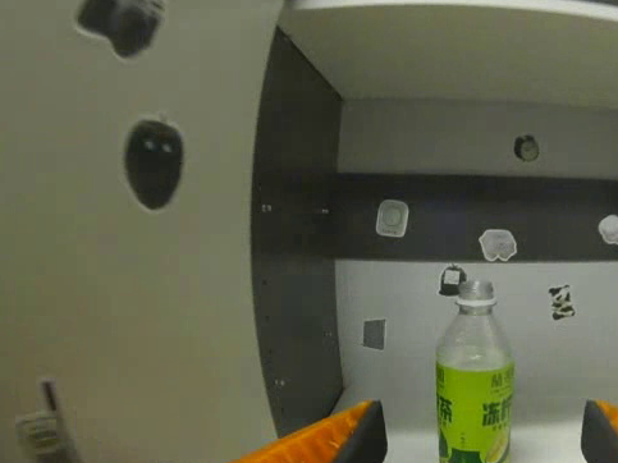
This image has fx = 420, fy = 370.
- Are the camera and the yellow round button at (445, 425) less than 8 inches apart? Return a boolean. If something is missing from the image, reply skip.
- skip
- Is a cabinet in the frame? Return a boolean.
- True
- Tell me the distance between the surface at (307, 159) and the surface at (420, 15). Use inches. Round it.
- ~7 inches
